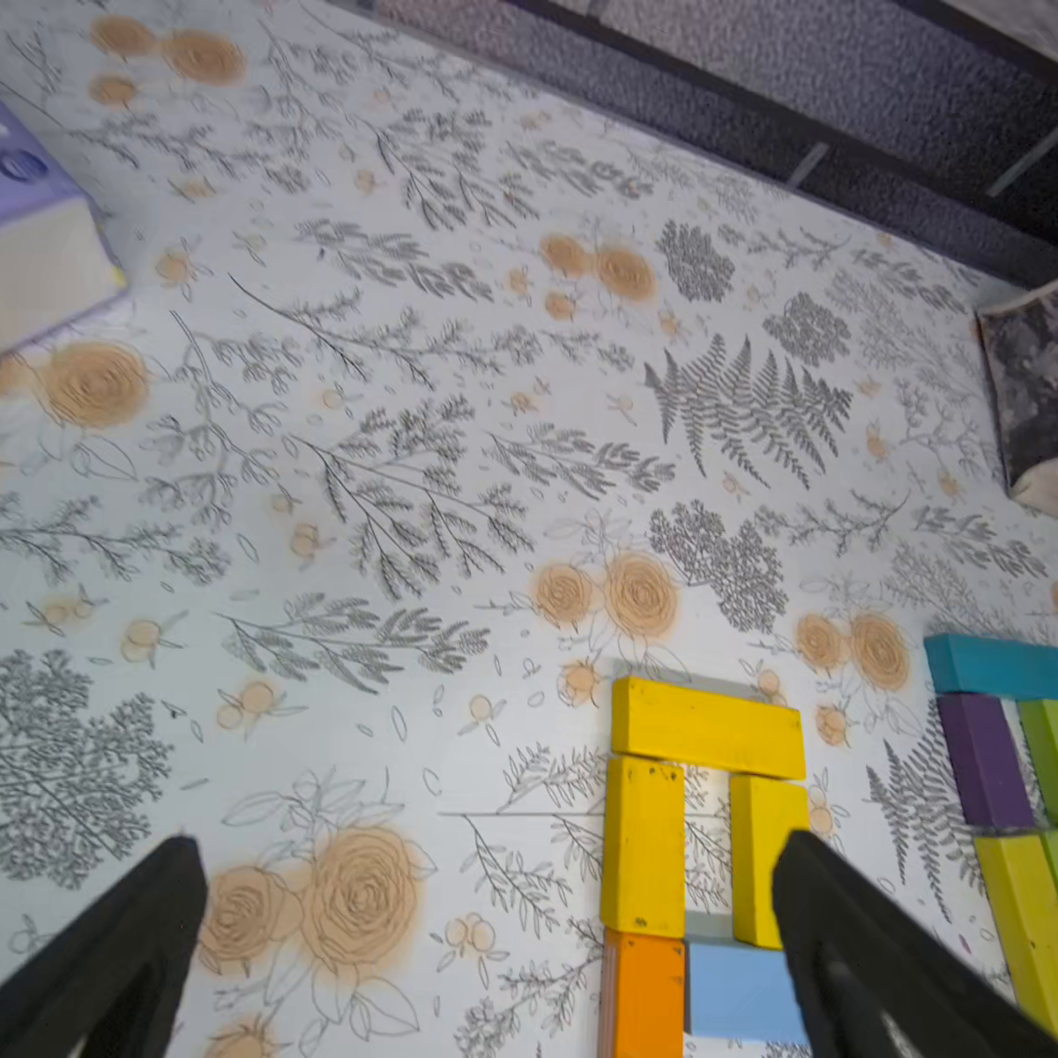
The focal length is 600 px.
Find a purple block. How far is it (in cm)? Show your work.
Pixel: (973, 718)
Edges: (953, 769), (1016, 754)
Size in the image = sqrt((1016 - 953)**2 + (769 - 754)**2) = 65 px
Actual size ~ 3.3 cm
Depth = focal length * actual size / size in the image = 600 * 3.3 / 65 = 30.5 cm
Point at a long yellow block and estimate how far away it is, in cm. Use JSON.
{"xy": [1049, 979], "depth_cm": 27.1}
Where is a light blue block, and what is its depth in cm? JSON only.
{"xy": [744, 1004], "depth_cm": 22.8}
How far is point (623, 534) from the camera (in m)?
0.304
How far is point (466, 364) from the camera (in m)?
0.311
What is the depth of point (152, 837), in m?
0.204
